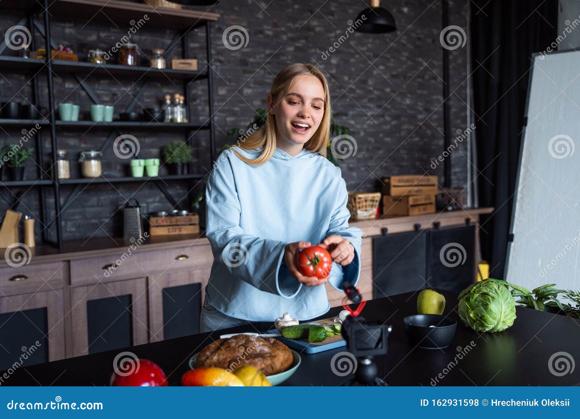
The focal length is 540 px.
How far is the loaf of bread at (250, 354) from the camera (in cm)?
116.7
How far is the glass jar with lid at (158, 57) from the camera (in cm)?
358.8
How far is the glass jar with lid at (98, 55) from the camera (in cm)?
337.9
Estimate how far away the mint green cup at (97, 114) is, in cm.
340.4
